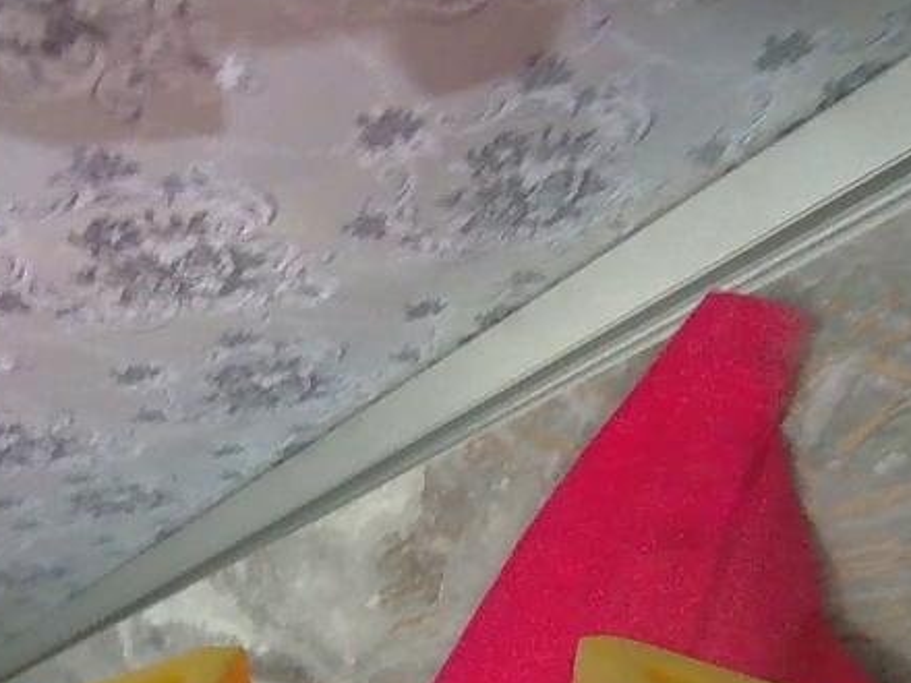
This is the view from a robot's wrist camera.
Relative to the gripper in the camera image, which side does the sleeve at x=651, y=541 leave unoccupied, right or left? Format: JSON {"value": "left"}
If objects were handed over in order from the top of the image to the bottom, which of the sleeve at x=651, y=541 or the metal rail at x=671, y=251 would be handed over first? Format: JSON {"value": "the metal rail"}
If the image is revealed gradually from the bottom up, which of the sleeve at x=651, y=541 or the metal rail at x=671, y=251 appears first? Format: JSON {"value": "the sleeve"}
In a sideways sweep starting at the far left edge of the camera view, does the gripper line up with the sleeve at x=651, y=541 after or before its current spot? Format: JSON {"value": "after"}
